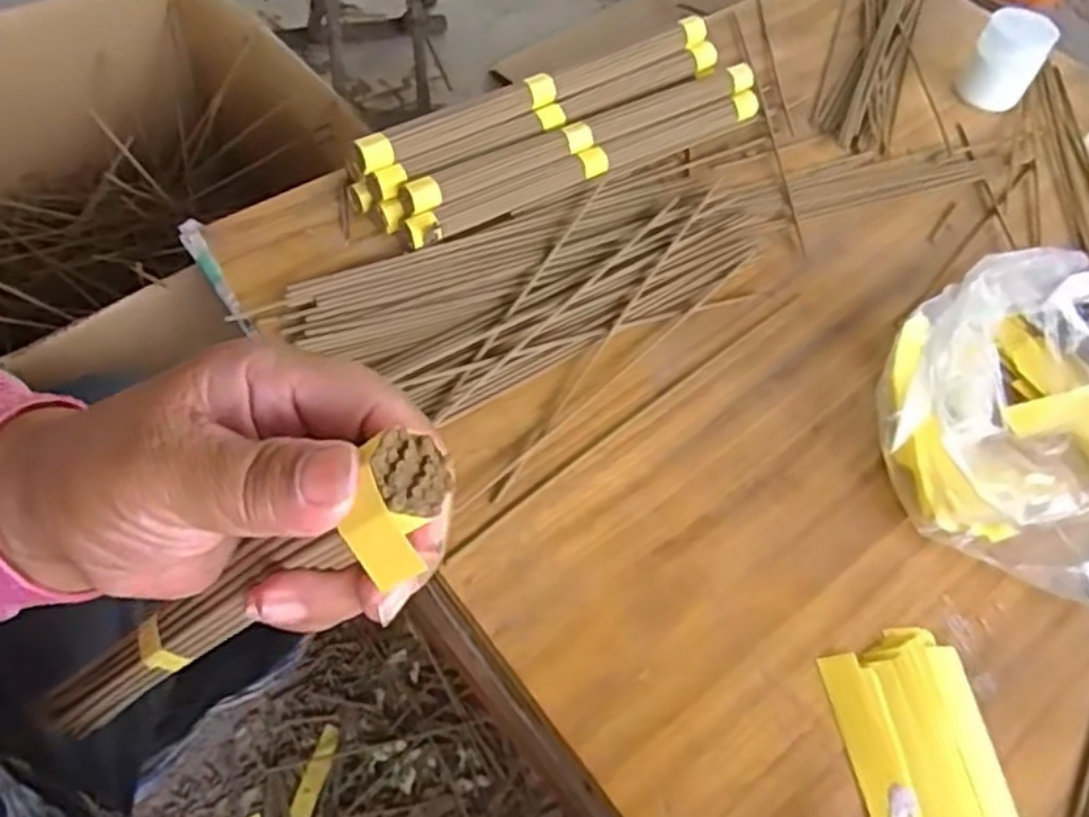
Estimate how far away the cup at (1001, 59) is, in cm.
71.6
